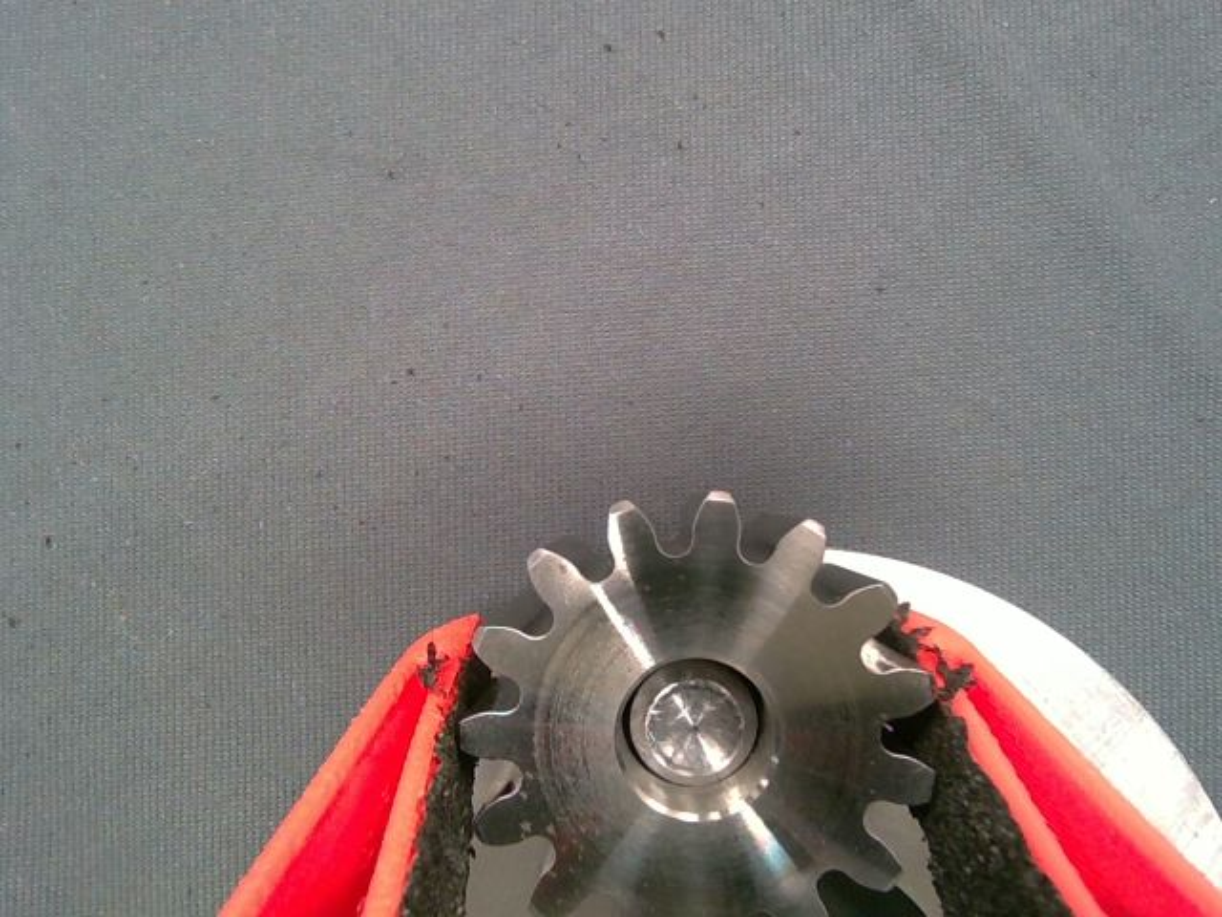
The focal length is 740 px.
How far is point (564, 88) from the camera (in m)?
0.119
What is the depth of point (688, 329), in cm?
11.8
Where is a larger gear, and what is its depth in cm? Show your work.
Location: (694, 725)
Endpoints: (514, 703), (927, 703)
Apparent span = 927 − 514 = 413 px
Real span ≈ 4.2 cm
Depth = focal length × real span ÷ apparent span = 740 × 4.2 ÷ 413 = 7.5 cm
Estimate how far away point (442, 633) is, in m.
0.085
